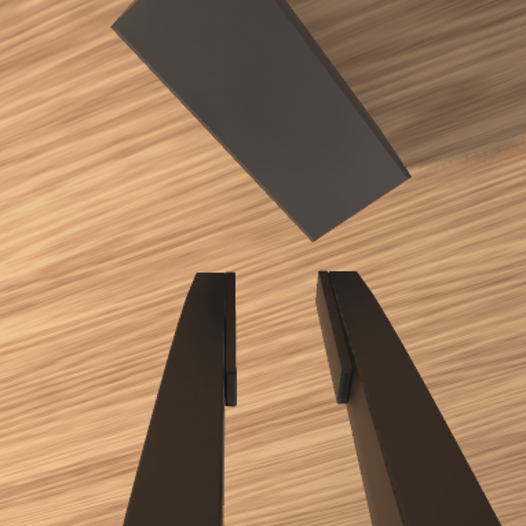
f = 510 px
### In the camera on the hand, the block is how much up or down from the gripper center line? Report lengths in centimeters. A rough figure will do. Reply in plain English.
Looking through the wrist camera, the vertical separation between the gripper's forward line and the block is 4 centimetres up.

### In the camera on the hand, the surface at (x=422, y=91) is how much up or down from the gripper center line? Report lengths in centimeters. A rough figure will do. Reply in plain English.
Looking through the wrist camera, the vertical separation between the gripper's forward line and the surface at (x=422, y=91) is 2 centimetres up.

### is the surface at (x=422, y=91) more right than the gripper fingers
yes

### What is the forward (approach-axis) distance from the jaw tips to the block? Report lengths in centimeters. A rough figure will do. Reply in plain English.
Looking down the gripper's axis, the fingertips are behind the block by 4 centimetres.

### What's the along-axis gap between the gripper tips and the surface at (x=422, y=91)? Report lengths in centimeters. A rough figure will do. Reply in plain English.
Measured along the approach axis, the fingertips are short of the surface at (x=422, y=91) by 7 centimetres.

